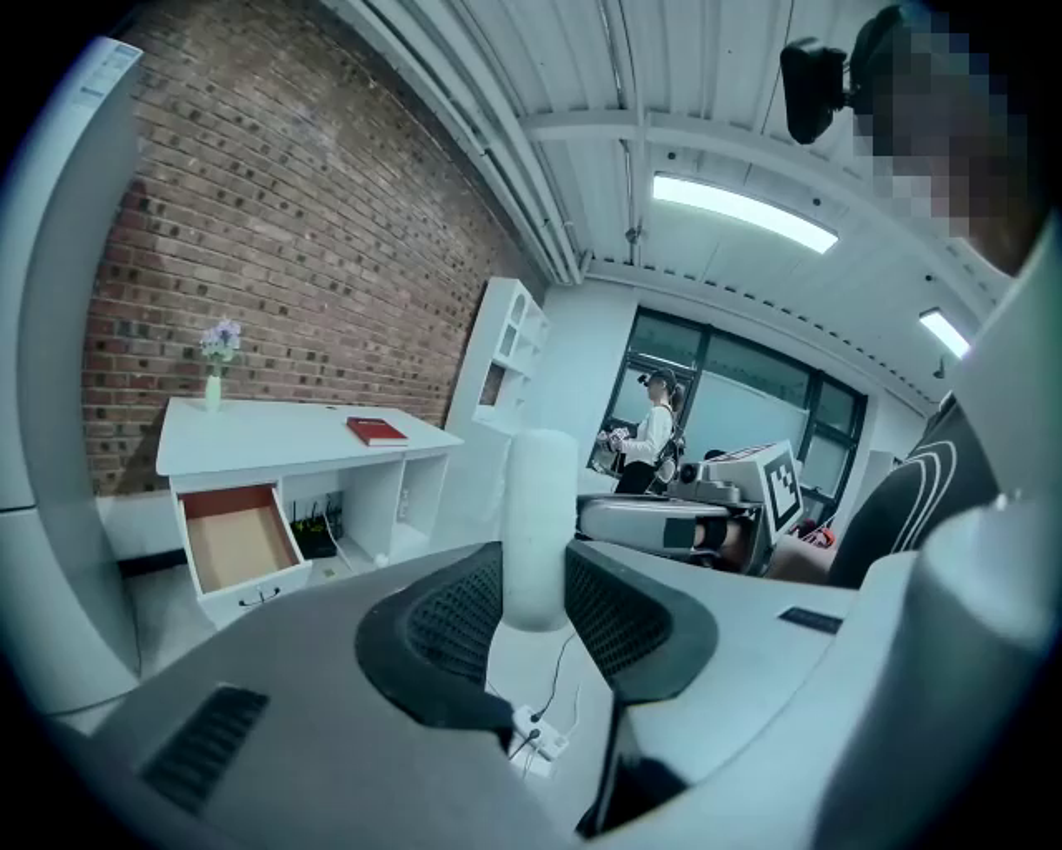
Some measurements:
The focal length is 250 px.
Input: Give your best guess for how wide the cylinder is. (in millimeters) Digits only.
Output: 29
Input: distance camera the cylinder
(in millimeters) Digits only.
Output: 97
